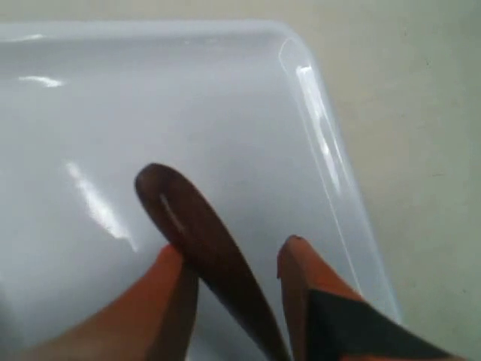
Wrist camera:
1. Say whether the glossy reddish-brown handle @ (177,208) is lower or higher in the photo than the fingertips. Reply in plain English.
The glossy reddish-brown handle @ (177,208) is higher in the photo.
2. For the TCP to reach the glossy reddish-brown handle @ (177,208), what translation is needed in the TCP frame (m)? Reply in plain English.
0.017 meters to the left, 0.029 meters up and 0.018 meters back, gripper frame.
